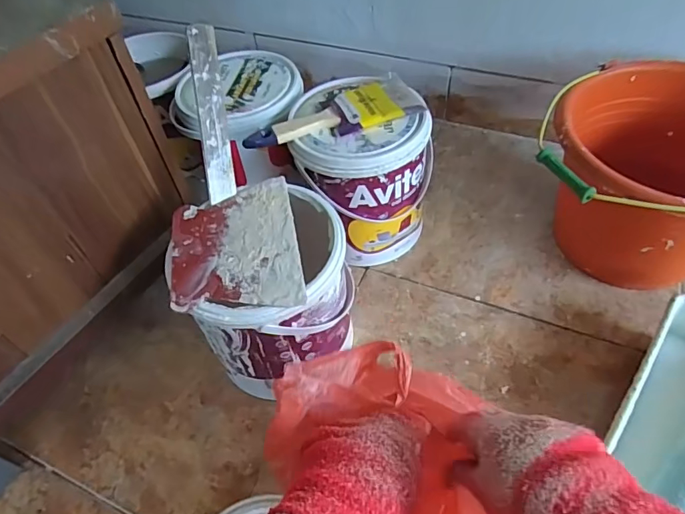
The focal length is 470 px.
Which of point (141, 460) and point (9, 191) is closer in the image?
point (9, 191)

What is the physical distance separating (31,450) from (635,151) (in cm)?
90.6

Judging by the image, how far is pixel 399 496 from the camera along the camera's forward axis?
0.293 meters

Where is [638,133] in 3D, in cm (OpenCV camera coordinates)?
(43.2, -18.0, 69.2)

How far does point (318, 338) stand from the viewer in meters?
0.509

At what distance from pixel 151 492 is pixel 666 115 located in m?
0.814

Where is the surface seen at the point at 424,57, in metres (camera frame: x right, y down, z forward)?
(0.143, -0.347, 0.827)

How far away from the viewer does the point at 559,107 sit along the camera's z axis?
0.576 m

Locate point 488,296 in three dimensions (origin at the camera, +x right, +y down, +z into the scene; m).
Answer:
(0.200, 0.054, 0.650)

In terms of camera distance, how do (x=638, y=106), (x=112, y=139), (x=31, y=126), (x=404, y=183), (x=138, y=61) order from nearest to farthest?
1. (x=31, y=126)
2. (x=112, y=139)
3. (x=404, y=183)
4. (x=638, y=106)
5. (x=138, y=61)

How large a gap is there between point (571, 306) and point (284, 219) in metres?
0.400

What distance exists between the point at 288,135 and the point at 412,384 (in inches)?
13.20

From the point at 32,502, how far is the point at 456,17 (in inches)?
34.62

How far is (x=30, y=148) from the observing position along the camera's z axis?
0.431m

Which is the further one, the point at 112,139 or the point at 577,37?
the point at 577,37

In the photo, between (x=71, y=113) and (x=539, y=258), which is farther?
(x=539, y=258)

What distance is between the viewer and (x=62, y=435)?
57.4cm

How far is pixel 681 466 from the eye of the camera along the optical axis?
0.450 meters

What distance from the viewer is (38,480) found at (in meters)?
0.544

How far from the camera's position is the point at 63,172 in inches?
18.48

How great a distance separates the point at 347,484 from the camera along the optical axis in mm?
286

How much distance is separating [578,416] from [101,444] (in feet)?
1.824

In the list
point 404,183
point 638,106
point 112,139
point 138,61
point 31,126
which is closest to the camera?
point 31,126
